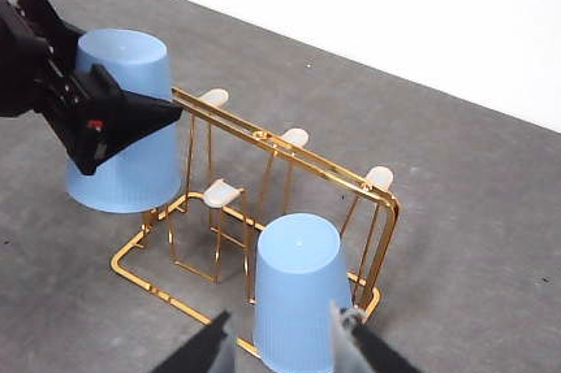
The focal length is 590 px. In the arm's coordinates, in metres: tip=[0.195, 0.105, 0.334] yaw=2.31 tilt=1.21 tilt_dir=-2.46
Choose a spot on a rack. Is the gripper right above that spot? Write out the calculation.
Rack: at (296, 154)
Spot straight below the gripper: below the image
Gap right in the image ≈ 0.026 m
Gap up in the image ≈ 0.260 m
Image right, in the arm's axes = (cos(yaw), sin(yaw)) = (cos(2.31), sin(2.31)) = (-0.674, 0.739)
Image up, in the arm's axes = (-sin(yaw), cos(yaw)) = (-0.739, -0.674)
Move = gap right × image right + gap up × image up = 0.026 × (-0.674, 0.739) + 0.260 × (-0.739, -0.674) = (-0.210, -0.156) m
Target = tip + move = (0.195, 0.105) + (-0.210, -0.156) = (-0.015, -0.051) m
Length of the move = √((-0.210)² + (-0.156)²) = 0.262 m
Lined up (within 0.02 m)? 0.262 ≥ 0.02, so no
